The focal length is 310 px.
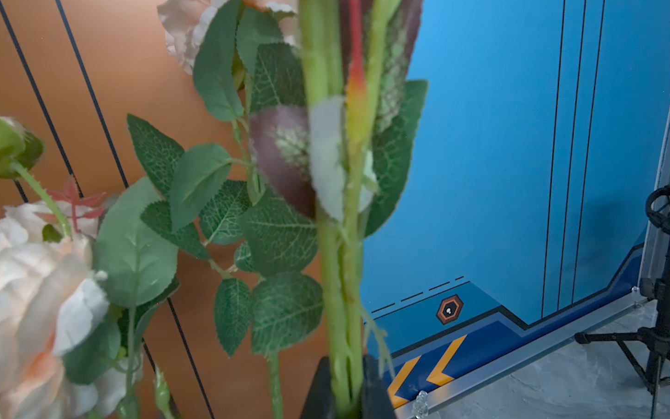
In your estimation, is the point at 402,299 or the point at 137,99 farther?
the point at 402,299

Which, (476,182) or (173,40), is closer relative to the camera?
(173,40)

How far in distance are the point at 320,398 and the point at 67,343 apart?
0.326ft

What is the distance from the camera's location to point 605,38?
40.3 cm

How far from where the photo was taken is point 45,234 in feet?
0.529

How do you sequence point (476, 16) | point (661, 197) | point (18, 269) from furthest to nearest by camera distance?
point (661, 197)
point (476, 16)
point (18, 269)

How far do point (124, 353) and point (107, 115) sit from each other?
20.8 cm

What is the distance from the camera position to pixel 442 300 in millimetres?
455

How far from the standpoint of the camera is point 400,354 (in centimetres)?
46.0

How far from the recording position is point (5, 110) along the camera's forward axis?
0.248 metres

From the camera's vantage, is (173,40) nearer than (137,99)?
Yes

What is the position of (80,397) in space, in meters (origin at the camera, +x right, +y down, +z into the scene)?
(-0.097, 0.067, 0.126)

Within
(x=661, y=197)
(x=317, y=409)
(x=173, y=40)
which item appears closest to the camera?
(x=317, y=409)

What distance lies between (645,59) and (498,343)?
47.4 cm

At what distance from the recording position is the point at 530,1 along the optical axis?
35.5 cm

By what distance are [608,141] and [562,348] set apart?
0.320 meters

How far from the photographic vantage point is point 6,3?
23.0cm

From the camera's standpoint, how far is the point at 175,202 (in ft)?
0.432

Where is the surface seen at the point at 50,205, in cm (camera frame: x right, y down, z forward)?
(-13.6, -0.2, 15.5)

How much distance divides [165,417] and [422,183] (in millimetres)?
326

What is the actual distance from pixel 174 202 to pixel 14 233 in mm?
90

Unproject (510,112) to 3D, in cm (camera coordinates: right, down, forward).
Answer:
(23.4, -12.1, 39.6)

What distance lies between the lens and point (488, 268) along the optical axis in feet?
1.530
